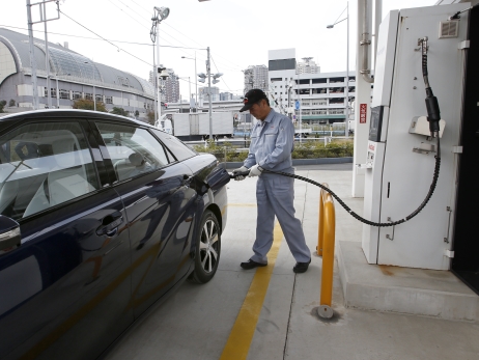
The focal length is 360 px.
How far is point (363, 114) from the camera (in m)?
6.977
